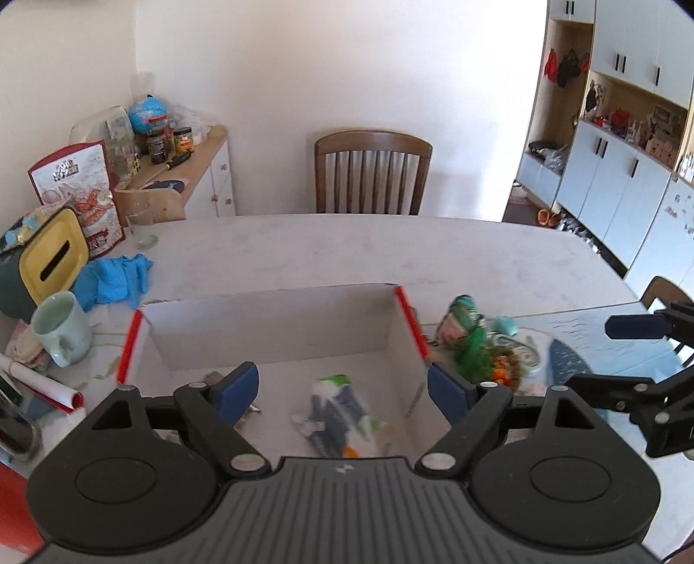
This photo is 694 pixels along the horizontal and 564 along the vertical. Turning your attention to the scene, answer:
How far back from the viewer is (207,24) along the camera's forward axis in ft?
2.503

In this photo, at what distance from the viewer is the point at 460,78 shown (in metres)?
1.017

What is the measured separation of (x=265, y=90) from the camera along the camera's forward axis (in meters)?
0.979

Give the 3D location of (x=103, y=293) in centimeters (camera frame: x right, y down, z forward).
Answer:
(-37.9, 0.7, 41.1)

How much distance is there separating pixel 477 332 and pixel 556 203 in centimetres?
271.9

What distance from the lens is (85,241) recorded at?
1.499 feet

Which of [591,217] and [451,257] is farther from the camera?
[591,217]

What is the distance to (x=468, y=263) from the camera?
1.812 feet

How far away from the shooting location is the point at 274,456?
289 mm

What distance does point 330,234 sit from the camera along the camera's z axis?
59.1cm

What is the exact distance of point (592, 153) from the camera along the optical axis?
5.815 ft

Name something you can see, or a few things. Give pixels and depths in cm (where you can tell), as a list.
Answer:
- open cardboard box (277,321): 33.5 cm
- yellow-lidded tissue box (47,256)
- pale green mug (60,327)
- cluttered side cabinet (190,173): 76.2 cm
- wooden chair (372,173): 120.6 cm
- blue patterned mat (615,347): 40.8 cm

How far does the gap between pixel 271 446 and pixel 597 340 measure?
0.524 m

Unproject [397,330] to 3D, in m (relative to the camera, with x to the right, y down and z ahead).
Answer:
(0.057, 0.044, 0.342)

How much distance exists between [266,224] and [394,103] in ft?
2.680

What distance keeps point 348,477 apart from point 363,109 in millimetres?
1246

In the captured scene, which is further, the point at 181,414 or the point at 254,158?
the point at 254,158

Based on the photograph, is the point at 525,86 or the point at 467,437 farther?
the point at 525,86
